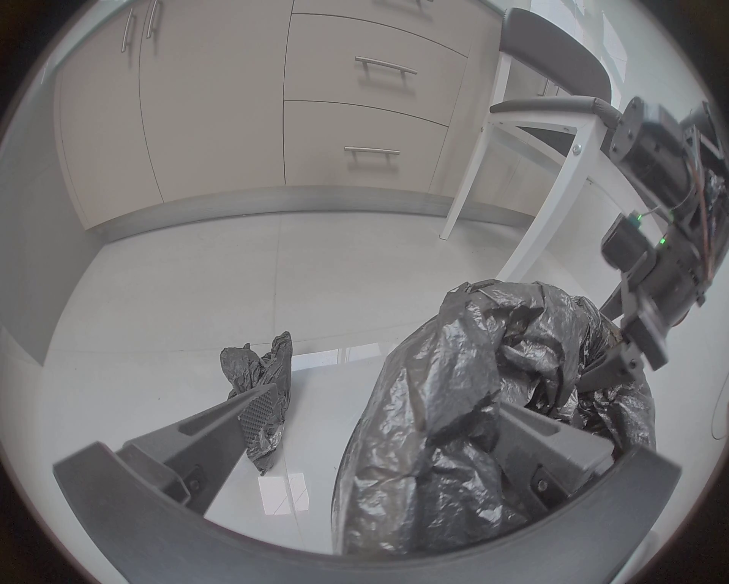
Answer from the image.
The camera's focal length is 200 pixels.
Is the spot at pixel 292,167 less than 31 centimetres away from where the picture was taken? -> no
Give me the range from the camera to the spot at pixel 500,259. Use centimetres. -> around 62.7 centimetres
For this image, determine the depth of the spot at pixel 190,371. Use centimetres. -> around 24.3 centimetres
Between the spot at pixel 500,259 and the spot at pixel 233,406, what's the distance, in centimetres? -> around 81.3 centimetres
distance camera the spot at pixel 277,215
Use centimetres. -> around 58.1 centimetres
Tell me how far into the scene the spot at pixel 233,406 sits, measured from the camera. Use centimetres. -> around 6.2 centimetres
